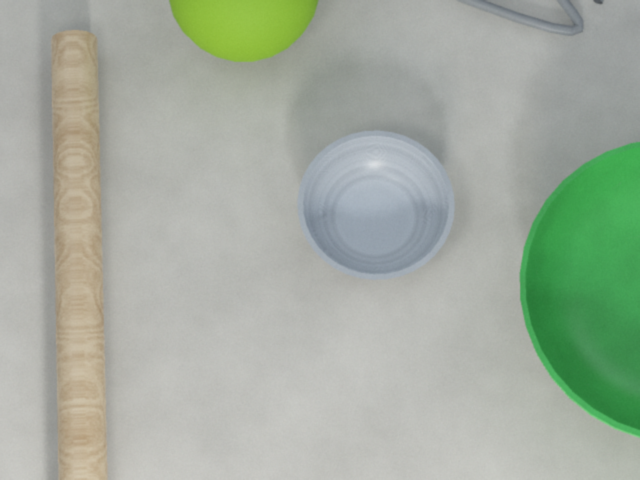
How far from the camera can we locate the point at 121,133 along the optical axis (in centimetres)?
121.5

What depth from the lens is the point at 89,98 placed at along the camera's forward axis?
3.928 ft

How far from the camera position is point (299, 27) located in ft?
3.894

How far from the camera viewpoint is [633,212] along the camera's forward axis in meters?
1.193

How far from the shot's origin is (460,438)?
116.5 centimetres

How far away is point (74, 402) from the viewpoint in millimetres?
1144

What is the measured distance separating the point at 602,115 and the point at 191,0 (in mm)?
233

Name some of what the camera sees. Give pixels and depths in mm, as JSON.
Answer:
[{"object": "bowl", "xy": [376, 205], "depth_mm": 1199}]

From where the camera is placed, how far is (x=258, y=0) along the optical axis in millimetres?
1164

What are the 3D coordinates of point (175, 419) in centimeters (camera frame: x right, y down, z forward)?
(-7.5, 9.3, 116.8)

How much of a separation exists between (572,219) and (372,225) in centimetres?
10.6

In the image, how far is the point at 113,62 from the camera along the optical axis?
1227mm

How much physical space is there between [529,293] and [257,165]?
0.166m

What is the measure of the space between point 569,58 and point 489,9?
0.169 ft

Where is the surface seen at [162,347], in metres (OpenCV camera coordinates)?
(-0.083, 0.056, 1.179)
